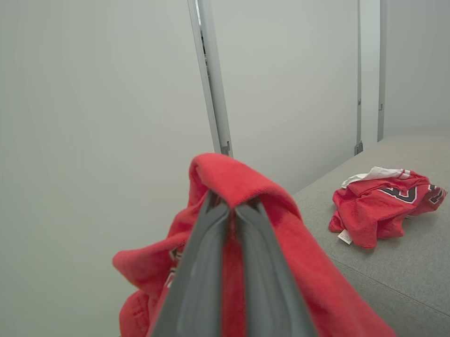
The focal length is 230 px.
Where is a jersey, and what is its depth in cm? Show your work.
Position in the image: (384, 211)
Opposite edges: (338, 235), (418, 174)
Size in pixels = sqrt((418 - 338)^2 + (235 - 174)^2) = 101 px
Real size ≈ 19.5 cm
Depth = focal length * real size / size in pixels = 230 * 19.5 / 101 = 44.4 cm
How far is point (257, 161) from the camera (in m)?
0.905
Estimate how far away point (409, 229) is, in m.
0.438
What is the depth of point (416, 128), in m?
1.136
